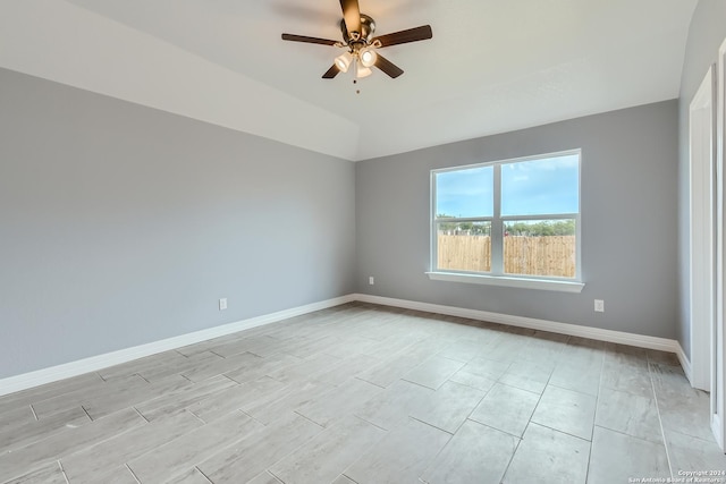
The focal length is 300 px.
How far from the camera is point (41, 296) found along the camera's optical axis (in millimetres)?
2414

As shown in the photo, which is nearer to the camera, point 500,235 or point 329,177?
point 500,235

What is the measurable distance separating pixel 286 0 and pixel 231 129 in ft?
6.00

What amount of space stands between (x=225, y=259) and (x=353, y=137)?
2.65m

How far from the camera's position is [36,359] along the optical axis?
239 centimetres

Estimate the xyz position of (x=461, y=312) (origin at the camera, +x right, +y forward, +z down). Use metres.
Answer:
(1.36, 4.21, 0.97)

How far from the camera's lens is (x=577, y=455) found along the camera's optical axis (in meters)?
1.59

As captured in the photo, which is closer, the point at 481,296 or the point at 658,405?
the point at 658,405

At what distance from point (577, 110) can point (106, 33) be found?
173 inches

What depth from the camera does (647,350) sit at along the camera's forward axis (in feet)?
9.68

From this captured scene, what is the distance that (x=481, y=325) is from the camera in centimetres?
378

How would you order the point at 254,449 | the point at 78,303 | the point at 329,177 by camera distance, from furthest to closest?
1. the point at 329,177
2. the point at 78,303
3. the point at 254,449

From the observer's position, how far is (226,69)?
301cm

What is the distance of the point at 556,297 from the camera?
3.51 m

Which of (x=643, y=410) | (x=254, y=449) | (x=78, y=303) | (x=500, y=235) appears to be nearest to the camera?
(x=254, y=449)

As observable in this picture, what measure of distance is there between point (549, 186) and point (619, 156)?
68 cm

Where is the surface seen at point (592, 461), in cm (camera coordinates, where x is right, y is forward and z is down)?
(117, 155, 112)

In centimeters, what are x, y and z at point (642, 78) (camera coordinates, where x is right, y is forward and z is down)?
(256, 279, -149)

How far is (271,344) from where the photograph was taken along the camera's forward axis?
3250mm

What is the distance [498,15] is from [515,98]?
130 centimetres

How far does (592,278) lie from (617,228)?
57 cm

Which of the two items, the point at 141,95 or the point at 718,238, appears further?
the point at 141,95

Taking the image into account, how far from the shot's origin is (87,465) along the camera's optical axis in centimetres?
154
